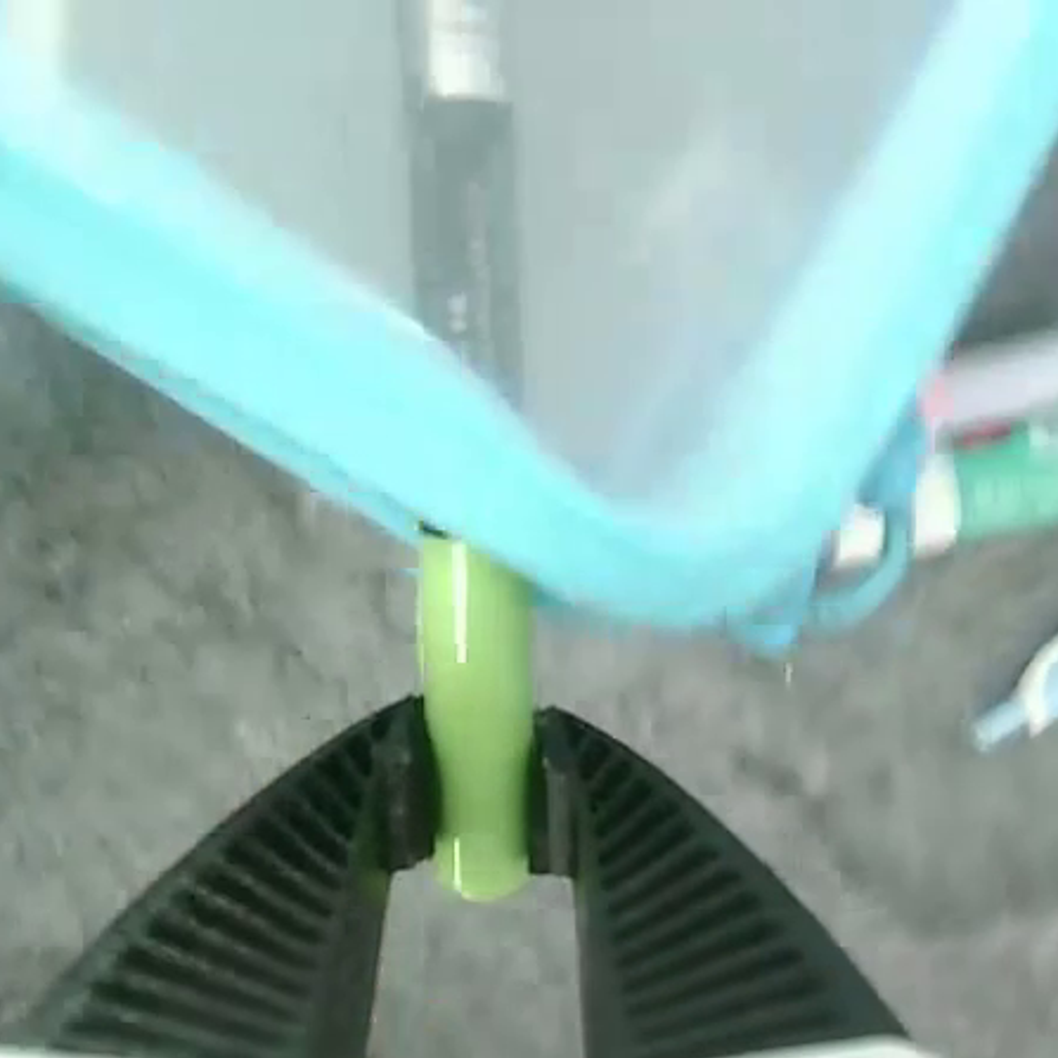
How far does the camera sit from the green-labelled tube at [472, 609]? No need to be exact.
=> about 12 centimeters
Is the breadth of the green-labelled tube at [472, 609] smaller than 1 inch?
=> yes
